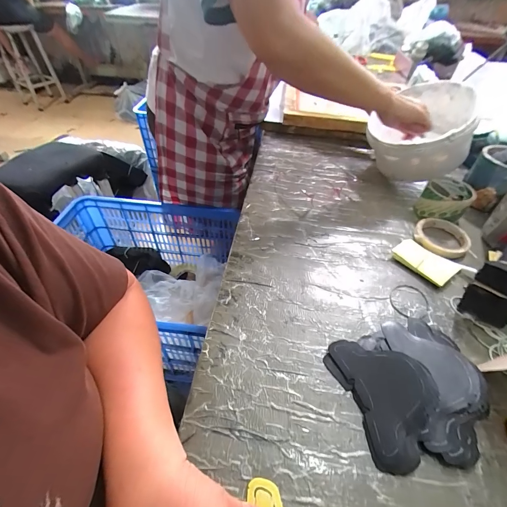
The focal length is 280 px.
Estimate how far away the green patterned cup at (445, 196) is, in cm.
57.7
